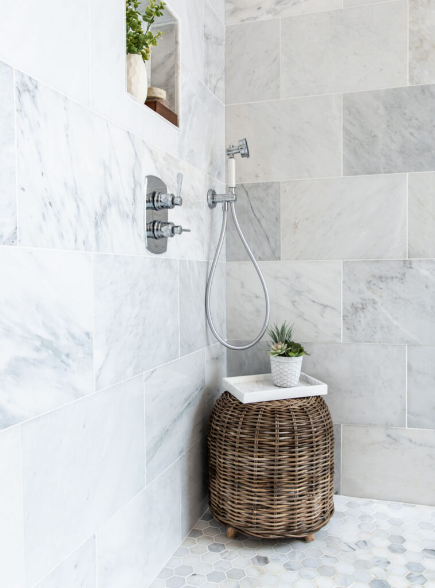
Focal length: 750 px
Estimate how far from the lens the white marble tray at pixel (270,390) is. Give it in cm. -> The depth is 244.9 centimetres.
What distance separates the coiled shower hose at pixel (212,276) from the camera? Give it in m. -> About 2.591 metres.
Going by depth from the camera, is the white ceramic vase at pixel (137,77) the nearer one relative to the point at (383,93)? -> Yep.
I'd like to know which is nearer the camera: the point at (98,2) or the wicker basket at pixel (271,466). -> The point at (98,2), it seems.
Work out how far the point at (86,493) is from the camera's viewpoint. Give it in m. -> Close to 1.900 metres.
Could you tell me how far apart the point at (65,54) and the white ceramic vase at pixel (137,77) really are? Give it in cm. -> Close to 34.5 centimetres.
